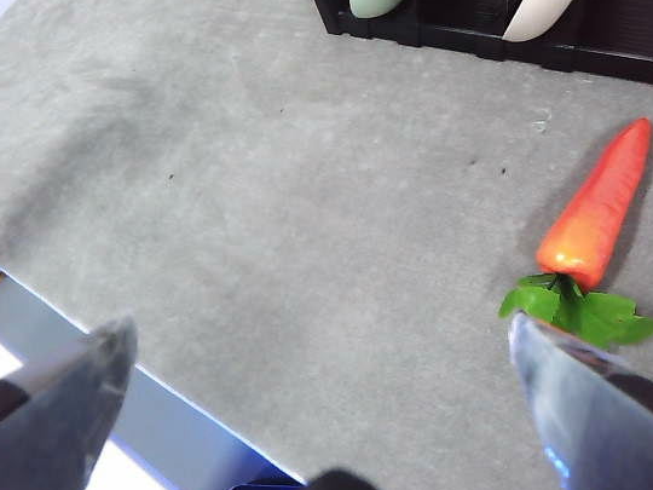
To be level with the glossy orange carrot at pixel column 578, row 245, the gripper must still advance 18 cm.
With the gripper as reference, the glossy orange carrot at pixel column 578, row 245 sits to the right.
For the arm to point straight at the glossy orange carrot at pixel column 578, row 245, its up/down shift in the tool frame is 6 cm down.
